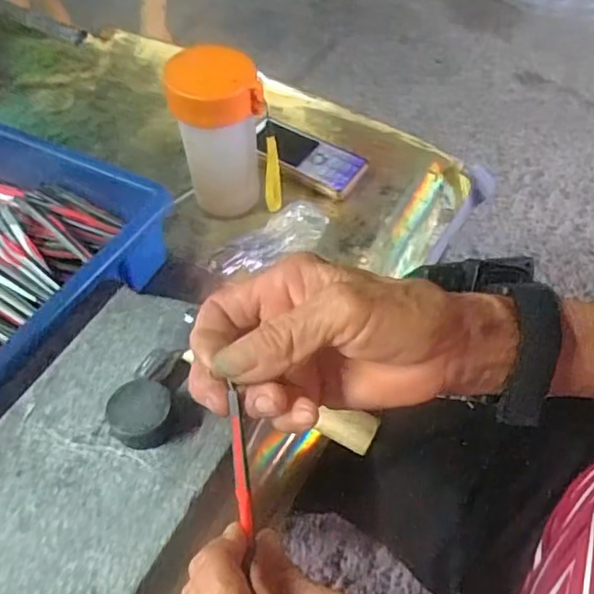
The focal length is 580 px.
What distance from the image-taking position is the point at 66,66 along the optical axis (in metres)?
0.69

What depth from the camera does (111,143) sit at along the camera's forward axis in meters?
0.61

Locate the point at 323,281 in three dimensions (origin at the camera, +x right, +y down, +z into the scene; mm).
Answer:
(11, -6, 243)

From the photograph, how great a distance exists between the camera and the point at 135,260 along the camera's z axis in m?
0.48

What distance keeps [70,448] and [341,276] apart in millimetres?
212

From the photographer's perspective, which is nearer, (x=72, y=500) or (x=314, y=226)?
(x=72, y=500)

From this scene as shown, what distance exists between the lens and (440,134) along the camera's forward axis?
1494 mm

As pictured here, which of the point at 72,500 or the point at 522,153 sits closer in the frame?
the point at 72,500

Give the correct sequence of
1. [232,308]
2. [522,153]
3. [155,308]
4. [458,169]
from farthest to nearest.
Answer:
[522,153] > [458,169] > [155,308] > [232,308]

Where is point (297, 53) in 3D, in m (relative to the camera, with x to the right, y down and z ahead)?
(0.003, -0.694, 1.698)

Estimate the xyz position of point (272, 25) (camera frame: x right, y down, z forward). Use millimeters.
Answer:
(-71, -811, 1793)

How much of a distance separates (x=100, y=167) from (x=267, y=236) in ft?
0.48

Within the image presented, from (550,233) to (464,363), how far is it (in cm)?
115.1

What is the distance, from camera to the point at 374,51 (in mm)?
1723

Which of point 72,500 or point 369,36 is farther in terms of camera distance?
point 369,36

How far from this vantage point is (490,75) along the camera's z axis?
165.5 cm

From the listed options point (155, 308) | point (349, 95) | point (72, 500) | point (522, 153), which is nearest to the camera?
point (72, 500)

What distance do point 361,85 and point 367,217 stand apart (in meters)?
1.24

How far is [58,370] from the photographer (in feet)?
1.24

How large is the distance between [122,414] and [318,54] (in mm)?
1564

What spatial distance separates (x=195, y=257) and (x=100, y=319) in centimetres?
13.0

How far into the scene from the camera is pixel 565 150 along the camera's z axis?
146.1 cm

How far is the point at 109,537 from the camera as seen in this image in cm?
31.2
